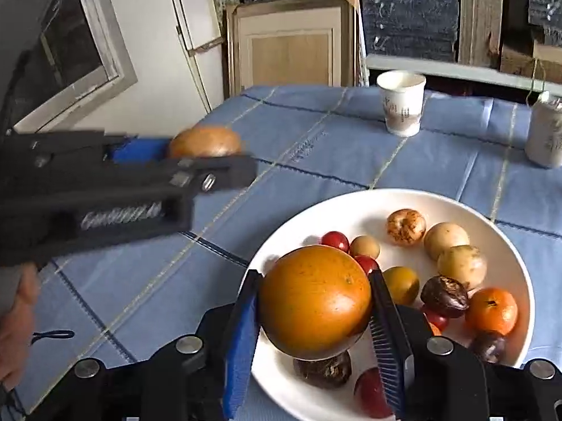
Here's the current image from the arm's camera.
(1) Pick the nearer of the orange-brown round fruit and the tangerine.
Solution: orange-brown round fruit
(2) Can you estimate how wide the orange-brown round fruit actually is? Measure in cm.
Solution: 3.4
